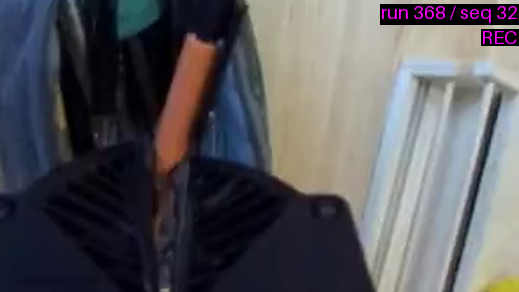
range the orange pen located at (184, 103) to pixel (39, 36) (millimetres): 61
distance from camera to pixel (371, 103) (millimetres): 412
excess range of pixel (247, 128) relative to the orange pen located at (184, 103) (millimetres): 55
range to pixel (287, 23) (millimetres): 367
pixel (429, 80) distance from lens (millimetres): 414
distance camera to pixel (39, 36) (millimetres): 216
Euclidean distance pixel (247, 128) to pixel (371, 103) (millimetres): 176
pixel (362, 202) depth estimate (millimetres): 417
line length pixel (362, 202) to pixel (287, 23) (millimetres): 124
